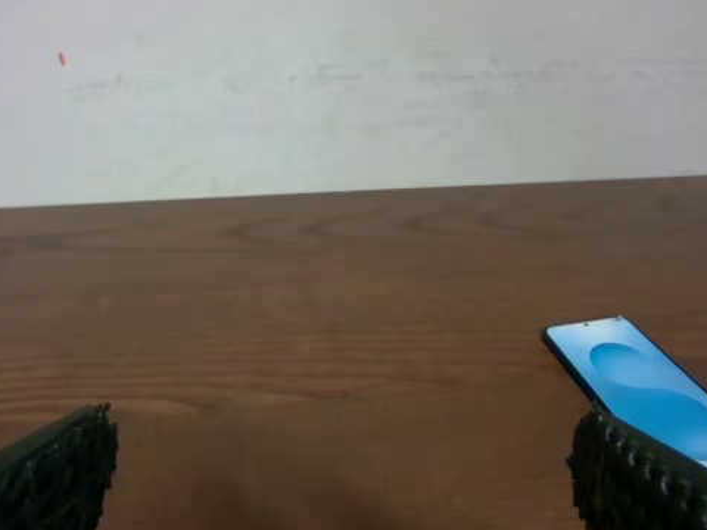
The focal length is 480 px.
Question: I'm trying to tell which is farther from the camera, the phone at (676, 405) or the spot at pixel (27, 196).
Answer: the spot at pixel (27, 196)

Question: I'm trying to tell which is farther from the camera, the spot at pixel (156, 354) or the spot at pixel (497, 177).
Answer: the spot at pixel (497, 177)

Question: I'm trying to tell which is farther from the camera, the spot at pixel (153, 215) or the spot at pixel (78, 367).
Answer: the spot at pixel (153, 215)

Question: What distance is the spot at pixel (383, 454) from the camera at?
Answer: 0.284 m

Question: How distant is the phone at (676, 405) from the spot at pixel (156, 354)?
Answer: 0.360 m

